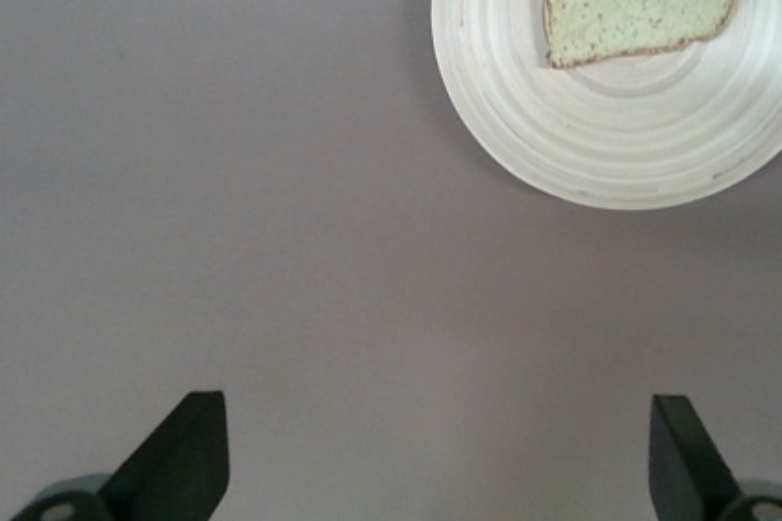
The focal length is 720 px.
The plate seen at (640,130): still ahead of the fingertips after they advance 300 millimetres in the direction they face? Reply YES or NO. YES
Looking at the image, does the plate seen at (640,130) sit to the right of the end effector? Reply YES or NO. YES
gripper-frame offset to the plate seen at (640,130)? right 134 millimetres; up 54 millimetres; forward 414 millimetres
